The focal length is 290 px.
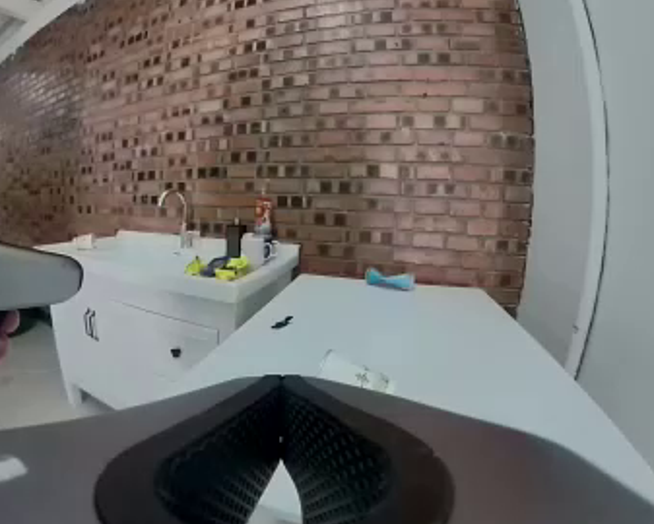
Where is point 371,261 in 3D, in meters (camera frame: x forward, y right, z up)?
(1.089, 0.166, 0.003)

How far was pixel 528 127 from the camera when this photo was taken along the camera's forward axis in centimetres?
88.1

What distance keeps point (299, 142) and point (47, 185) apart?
6.150 feet

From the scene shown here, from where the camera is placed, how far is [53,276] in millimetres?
102

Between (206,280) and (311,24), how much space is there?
1056 mm

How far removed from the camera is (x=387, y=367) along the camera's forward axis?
458 millimetres

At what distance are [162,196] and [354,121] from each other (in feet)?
2.991

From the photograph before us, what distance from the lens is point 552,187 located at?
2.611 feet

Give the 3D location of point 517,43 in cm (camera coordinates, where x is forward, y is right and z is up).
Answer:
(82.0, 72.1, 75.9)

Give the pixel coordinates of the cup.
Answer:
[359,373]

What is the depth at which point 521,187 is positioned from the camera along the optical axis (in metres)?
0.931

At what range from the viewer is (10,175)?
5.133 feet

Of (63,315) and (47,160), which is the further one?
(47,160)

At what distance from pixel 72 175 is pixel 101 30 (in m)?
0.953

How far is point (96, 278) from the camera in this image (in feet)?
2.702

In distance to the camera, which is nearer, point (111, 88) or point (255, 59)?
point (255, 59)

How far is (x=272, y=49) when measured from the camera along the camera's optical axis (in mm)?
999

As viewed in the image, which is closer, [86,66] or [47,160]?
[86,66]
